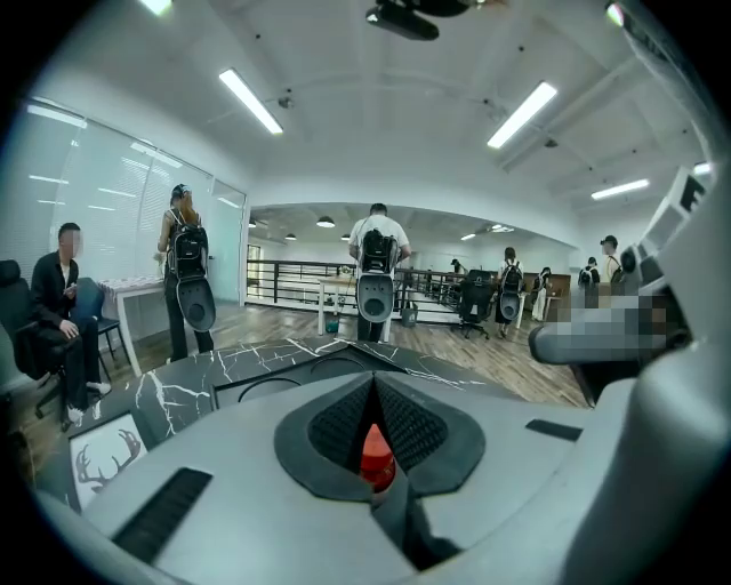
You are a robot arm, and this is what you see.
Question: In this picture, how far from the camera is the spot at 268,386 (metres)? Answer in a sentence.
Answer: I'd estimate 0.19 m.

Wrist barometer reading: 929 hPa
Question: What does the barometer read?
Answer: 929 hPa

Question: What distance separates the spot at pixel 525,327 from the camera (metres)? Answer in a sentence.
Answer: The depth is 3.16 m.

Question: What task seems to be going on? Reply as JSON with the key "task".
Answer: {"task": "picking up or handling a small red object at a table"}

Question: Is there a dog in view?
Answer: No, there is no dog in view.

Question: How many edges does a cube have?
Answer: Twelve edges

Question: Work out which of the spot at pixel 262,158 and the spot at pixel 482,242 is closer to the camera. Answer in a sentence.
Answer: The spot at pixel 262,158 is in front.

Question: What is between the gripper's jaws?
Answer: A small red object

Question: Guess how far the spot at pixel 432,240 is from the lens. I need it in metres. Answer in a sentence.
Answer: That's 4.69 m.

